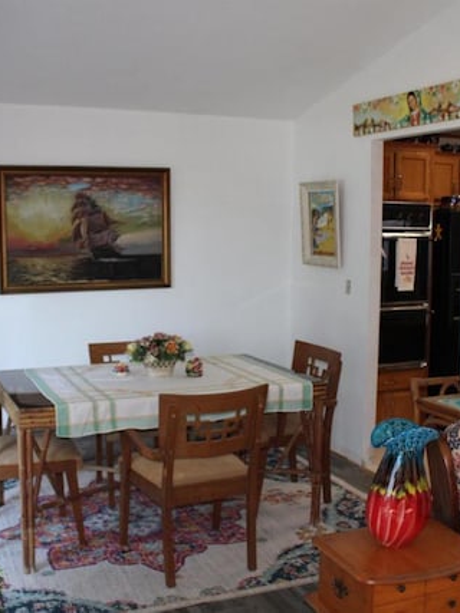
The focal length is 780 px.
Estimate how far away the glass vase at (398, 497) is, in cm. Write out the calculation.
Endpoints: (398, 454), (398, 547)
Actual span ≈ 28.3 cm
Apparent span = 547 - 454 = 93 px
Depth = focal length * actual span / apparent span = 780 * 28.3 / 93 = 237.4 cm
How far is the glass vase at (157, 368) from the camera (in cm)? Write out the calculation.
Endpoints: (144, 367), (176, 365)
Actual span ≈ 17.0 cm
Apparent span = sqrt((176 - 144)^2 + (367 - 365)^2) = 32 px
Depth = focal length * actual span / apparent span = 780 * 17.0 / 32 = 414.4 cm
